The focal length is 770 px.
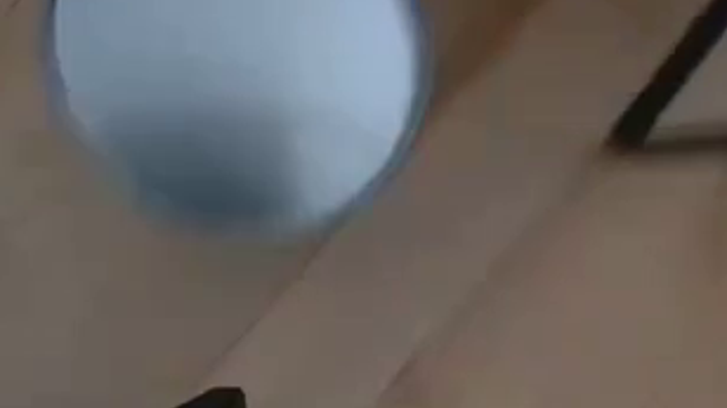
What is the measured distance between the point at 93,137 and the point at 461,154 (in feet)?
0.452

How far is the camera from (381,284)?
9.78 inches

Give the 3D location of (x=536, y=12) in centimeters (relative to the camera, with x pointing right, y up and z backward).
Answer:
(5.8, 6.3, -25.8)

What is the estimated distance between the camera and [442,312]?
0.253m

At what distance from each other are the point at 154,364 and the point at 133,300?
0.020 metres

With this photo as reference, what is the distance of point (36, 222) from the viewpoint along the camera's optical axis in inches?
8.97

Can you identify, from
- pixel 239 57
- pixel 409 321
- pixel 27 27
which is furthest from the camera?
pixel 409 321

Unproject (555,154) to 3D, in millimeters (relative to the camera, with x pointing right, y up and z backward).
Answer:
(66, 17, -260)

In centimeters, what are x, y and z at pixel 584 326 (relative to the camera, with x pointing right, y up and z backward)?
(7.9, -4.4, -26.4)

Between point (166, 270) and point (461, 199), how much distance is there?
0.095 m

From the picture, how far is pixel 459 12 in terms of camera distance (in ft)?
0.827

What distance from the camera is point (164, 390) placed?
235 millimetres

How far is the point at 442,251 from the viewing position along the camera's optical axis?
0.828 ft

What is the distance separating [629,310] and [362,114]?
162mm

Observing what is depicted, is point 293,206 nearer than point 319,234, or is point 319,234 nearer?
point 293,206

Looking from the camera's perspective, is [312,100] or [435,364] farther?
[435,364]

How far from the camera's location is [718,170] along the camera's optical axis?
27.3 cm

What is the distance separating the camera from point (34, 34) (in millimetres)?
227

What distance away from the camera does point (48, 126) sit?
22.8 centimetres

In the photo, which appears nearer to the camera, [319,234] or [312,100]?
[312,100]

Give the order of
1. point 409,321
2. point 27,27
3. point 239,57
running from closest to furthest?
point 239,57 → point 27,27 → point 409,321

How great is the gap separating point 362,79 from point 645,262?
163 mm

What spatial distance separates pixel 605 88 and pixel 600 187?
0.034 meters
